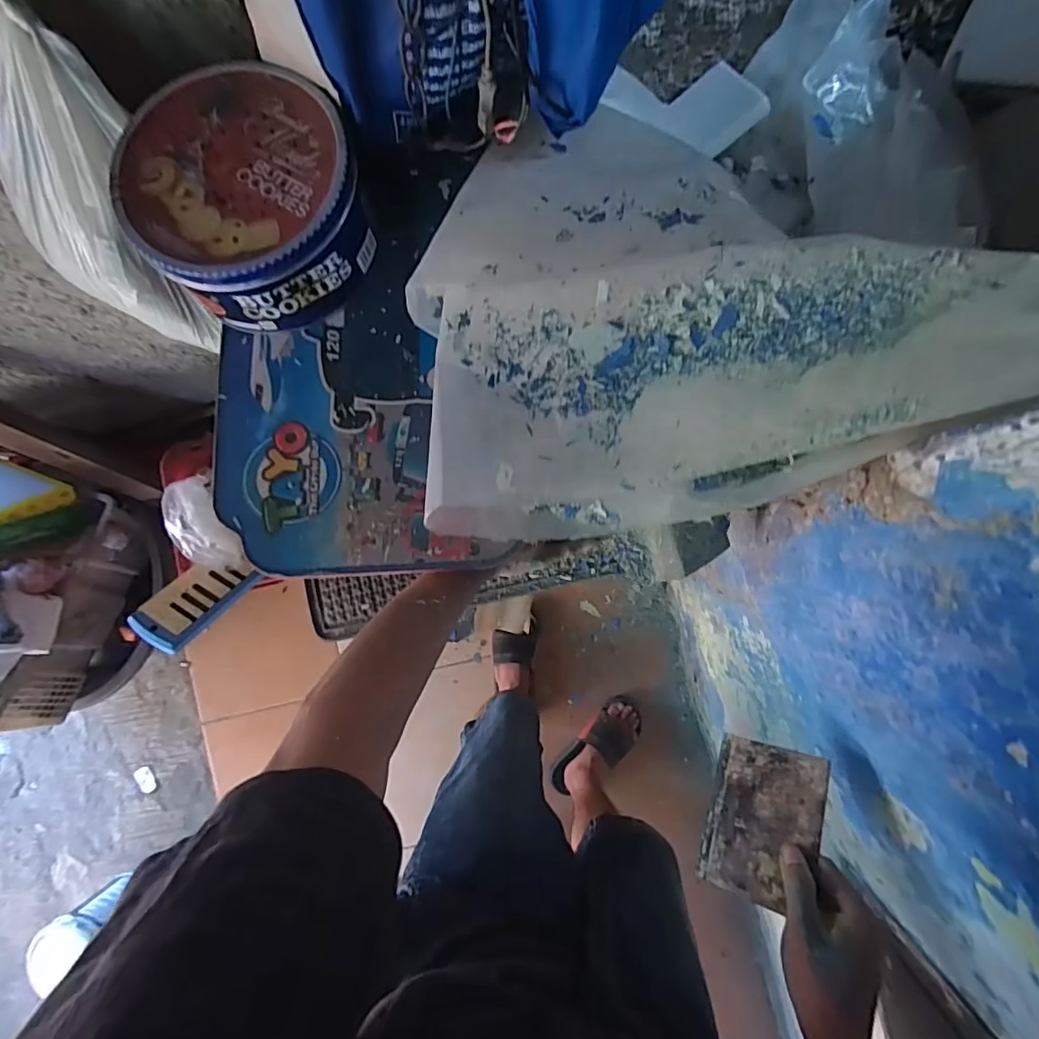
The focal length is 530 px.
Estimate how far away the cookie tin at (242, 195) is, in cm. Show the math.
Edge pixels: (247, 61), (245, 330)
Real size: about 22.3 cm
Apparent size = sqrt((247 - 245)^2 + (330 - 61)^2) = 269 px
Depth = focal length * real size / apparent size = 530 * 22.3 / 269 = 43.9 cm
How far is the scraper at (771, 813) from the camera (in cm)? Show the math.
Edge pixels: (782, 747), (750, 902)
Real size: about 13.1 cm
Apparent size = sqrt((782 - 750)^2 + (902 - 747)^2) = 158 px
Depth = focal length * real size / apparent size = 530 * 13.1 / 158 = 43.9 cm
